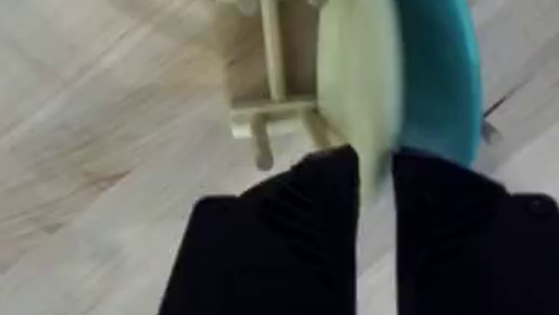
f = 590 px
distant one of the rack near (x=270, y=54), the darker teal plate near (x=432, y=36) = the rack
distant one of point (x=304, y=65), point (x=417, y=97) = point (x=304, y=65)
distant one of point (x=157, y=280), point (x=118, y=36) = point (x=157, y=280)
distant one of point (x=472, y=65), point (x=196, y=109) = point (x=196, y=109)
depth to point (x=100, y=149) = 31.1 centimeters
